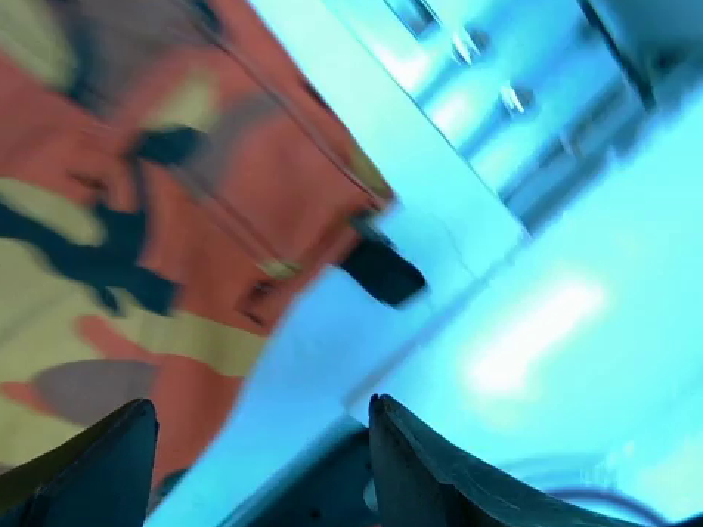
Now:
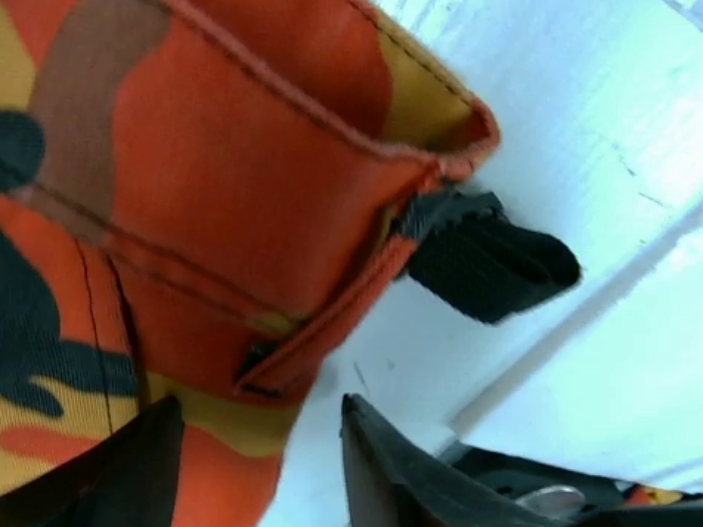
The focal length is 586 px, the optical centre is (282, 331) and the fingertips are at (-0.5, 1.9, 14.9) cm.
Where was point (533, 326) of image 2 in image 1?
[402, 333]
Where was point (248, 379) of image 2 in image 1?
[247, 307]
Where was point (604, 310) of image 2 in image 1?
[440, 329]
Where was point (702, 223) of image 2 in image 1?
[488, 286]
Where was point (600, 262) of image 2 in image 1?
[438, 293]
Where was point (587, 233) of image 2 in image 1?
[432, 275]
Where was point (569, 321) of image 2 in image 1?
[421, 333]
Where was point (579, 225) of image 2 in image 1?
[429, 269]
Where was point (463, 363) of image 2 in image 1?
[359, 352]
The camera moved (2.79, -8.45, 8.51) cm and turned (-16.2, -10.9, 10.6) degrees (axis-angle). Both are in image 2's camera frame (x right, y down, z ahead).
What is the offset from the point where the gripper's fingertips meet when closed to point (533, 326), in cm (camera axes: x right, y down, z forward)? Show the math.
Same point in image 1: (402, 333)
Lens distortion: small
Without the rotation = (402, 333) rotated by (16.2, 10.9, -10.6) degrees = (515, 122)
Parallax in y = 122 - 326 = -204 px
Pixels from centre = 122 - 331 = -209 px
Depth = (focal length * move down - pixels from centre * move ahead) / parallax = (586 * (-8.45) - (-209) * 8.51) / (-204) = (-4951.7 - (-1778.59)) / (-204) = -3173.11 / (-204) = 15.6 cm
Right of the camera = (x - centre x) * depth / focal length = (533 - 282) * 15.6 / 586 = 6.7 cm
Down from the camera = (y - centre y) * depth / focal length = (326 - 331) * 15.6 / 586 = -0.1 cm
Offset = (right, down, depth) - fingertips = (6.7, -0.1, 15.6) - (-0.5, 1.9, 14.9) = (7.2, -2.0, 0.7) cm
Between the fingers? no
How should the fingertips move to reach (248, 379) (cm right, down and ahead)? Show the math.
Same point in image 1: (247, 307)
Lens distortion: small
Without the rotation = (247, 307) rotated by (16.2, 10.9, -10.6) degrees = (340, 131)
Parallax in y = 131 - 379 = -248 px
Pixels from centre = 131 - 331 = -200 px
Depth = (focal length * move down - pixels from centre * move ahead) / parallax = (586 * (-8.45) - (-200) * 8.51) / (-248) = (-4951.7 - (-1702)) / (-248) = -3249.7 / (-248) = 13.1 cm
Right of the camera = (x - centre x) * depth / focal length = (248 - 282) * 13.1 / 586 = -0.8 cm
Down from the camera = (y - centre y) * depth / focal length = (379 - 331) * 13.1 / 586 = 1.1 cm
Offset = (right, down, depth) - fingertips = (-0.8, 1.1, 13.1) - (-0.5, 1.9, 14.9) = (-0.3, -0.8, -1.8) cm
Between the fingers? no
